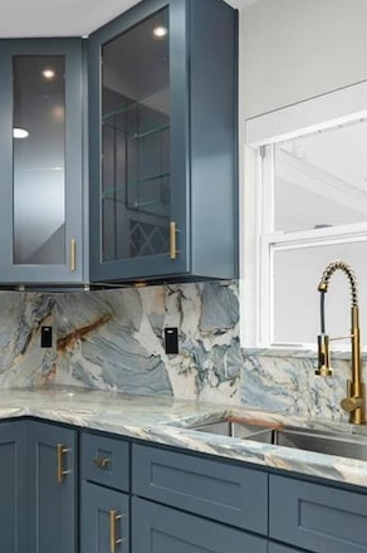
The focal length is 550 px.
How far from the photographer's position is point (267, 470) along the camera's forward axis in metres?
1.43

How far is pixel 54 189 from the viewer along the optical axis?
7.86 feet

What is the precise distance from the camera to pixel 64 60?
246cm

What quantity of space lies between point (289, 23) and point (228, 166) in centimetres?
54

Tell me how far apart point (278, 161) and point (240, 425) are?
1.07 m

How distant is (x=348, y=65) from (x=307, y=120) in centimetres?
21

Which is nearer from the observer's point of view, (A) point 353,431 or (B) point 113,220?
(A) point 353,431

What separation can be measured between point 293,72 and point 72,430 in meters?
1.55

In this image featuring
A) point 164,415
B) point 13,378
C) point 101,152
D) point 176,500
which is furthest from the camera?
point 13,378

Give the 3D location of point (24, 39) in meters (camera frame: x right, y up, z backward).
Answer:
(-0.71, 1.02, -2.45)

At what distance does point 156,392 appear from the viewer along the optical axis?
251cm

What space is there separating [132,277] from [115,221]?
26 centimetres

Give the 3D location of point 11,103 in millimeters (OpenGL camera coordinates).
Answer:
(-755, 743, -2402)

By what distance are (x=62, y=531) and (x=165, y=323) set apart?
1008mm

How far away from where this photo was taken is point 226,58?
7.61 feet

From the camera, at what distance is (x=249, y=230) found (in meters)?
2.30

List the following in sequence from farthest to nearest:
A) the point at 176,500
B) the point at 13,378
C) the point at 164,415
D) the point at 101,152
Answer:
the point at 13,378 → the point at 101,152 → the point at 164,415 → the point at 176,500

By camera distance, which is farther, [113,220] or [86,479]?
[113,220]

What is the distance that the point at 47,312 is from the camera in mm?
2998

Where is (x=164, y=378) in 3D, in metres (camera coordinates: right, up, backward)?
(-0.10, -0.47, -2.49)

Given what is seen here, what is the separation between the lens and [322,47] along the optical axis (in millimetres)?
2141

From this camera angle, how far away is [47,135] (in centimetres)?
242

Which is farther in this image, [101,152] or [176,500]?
[101,152]
